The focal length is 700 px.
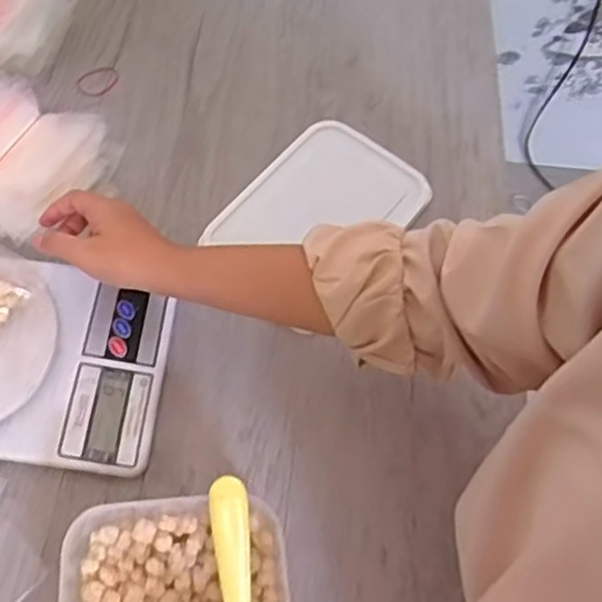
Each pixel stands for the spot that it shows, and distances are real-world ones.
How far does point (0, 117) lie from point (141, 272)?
247 mm

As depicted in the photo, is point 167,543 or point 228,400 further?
point 228,400

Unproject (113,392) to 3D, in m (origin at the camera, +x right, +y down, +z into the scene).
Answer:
(-0.139, 0.064, 0.511)

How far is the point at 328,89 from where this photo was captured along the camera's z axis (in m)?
0.662

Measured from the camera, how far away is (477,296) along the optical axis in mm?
368

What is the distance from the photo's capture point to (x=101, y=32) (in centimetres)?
66.9

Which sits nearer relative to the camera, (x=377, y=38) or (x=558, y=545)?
(x=558, y=545)

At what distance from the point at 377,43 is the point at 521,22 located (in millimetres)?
574

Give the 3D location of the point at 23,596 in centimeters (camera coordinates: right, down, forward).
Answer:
(-18.3, 19.0, 46.9)

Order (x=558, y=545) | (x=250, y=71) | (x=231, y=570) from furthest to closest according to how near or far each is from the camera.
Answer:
(x=250, y=71) > (x=231, y=570) > (x=558, y=545)

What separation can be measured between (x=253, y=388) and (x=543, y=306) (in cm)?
24.7

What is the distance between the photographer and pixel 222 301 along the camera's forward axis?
469 mm

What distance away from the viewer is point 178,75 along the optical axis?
64.7 cm

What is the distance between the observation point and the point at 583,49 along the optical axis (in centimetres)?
117.4

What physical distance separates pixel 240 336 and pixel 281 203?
12.6 cm

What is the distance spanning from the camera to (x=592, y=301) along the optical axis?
1.020 feet

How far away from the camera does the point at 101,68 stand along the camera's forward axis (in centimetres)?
65.3

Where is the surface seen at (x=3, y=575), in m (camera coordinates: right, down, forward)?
(-0.200, 0.180, 0.475)

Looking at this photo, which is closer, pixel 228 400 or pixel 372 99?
pixel 228 400

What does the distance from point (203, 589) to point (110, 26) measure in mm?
523

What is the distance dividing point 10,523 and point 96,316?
0.153 metres

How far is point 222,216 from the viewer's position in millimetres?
583

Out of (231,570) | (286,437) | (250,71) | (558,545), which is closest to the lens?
(558,545)
